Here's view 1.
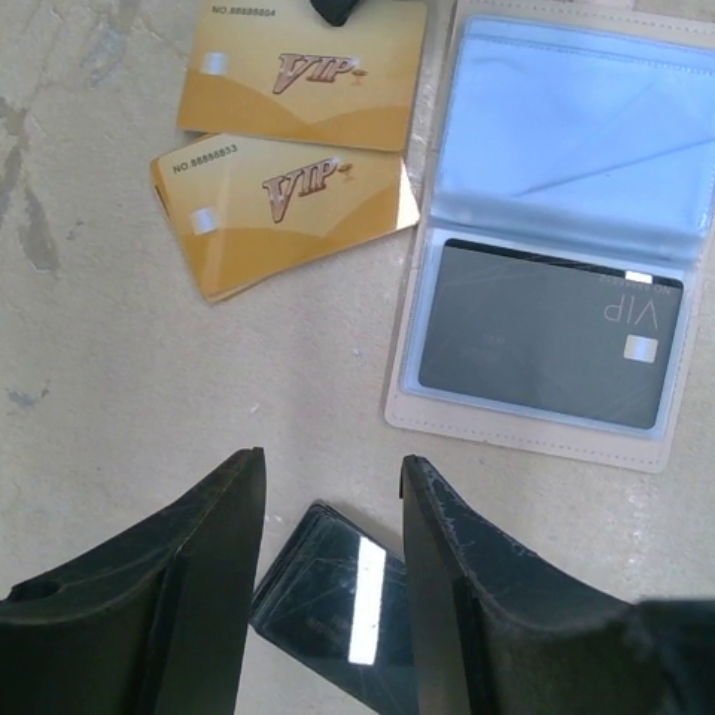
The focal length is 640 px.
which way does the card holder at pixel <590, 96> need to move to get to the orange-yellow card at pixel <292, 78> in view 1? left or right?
left
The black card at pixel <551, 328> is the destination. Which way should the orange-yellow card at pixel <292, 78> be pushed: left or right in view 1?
right
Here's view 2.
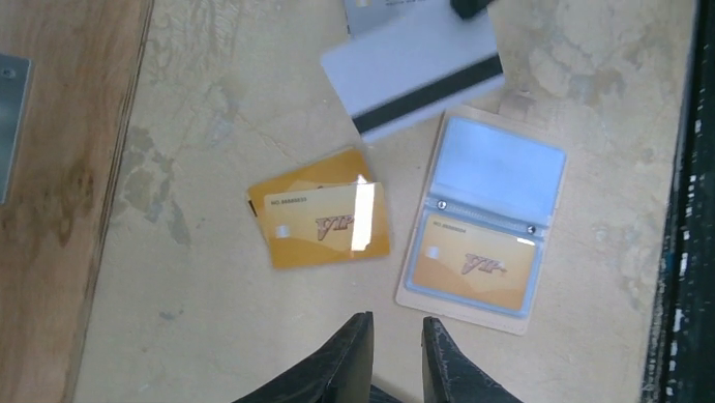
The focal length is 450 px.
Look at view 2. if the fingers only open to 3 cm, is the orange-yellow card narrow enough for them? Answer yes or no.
no
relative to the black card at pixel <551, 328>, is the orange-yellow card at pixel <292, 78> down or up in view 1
up
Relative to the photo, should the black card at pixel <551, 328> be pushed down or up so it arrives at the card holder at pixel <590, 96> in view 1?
up
